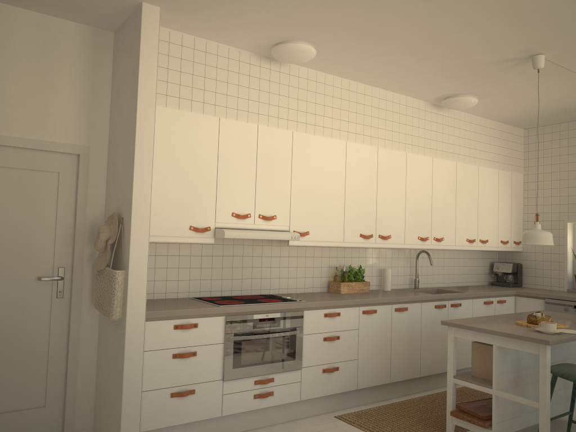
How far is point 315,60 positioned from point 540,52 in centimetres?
171

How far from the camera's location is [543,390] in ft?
10.0

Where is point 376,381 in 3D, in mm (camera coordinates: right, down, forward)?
(769, 1474, 4358)

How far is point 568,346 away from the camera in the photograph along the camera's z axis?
3.92 meters

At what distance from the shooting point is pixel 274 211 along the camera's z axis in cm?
406

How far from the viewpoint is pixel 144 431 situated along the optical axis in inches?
125

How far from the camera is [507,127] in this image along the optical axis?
6052 millimetres

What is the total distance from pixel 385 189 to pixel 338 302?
51.6 inches

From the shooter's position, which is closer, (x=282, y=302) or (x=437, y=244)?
(x=282, y=302)

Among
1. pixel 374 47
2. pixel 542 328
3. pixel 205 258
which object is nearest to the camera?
pixel 542 328

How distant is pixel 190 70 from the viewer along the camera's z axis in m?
3.67

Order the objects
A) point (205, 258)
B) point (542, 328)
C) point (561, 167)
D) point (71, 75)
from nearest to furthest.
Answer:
point (542, 328) → point (71, 75) → point (205, 258) → point (561, 167)

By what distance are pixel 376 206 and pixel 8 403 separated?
332 cm

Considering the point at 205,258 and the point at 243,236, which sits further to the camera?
the point at 205,258

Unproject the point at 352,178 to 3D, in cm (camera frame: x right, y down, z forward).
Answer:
(59, -31, 456)

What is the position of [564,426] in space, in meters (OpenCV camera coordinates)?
(2.21, 1.71, 3.99)

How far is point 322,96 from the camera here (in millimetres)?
4389

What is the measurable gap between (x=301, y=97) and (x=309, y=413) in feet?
8.56

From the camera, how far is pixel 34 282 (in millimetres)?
3366

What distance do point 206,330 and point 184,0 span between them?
2.17 m

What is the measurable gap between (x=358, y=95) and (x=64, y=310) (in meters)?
3.06

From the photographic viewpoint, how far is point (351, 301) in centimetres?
417

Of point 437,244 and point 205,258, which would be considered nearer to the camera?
point 205,258
